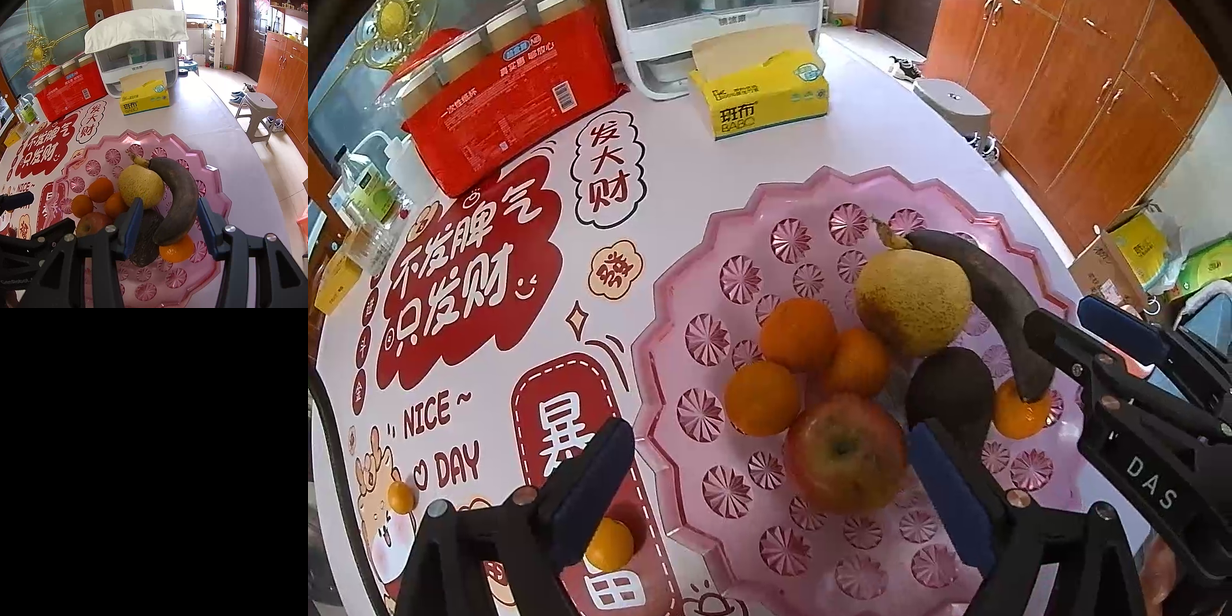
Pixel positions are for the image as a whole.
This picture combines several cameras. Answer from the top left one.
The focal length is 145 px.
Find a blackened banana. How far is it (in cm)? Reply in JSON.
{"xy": [178, 201], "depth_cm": 15.9}
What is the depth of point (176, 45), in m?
0.334
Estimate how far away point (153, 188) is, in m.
0.175
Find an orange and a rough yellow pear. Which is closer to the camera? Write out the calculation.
Orange: at (176, 248), depth: about 13.6 cm
Rough yellow pear: at (141, 187), depth: about 16.9 cm
Depths: 13.6 < 16.9
Closer to the camera: orange
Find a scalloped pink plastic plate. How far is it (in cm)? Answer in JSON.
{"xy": [206, 182], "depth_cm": 18.8}
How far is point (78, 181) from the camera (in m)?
0.221
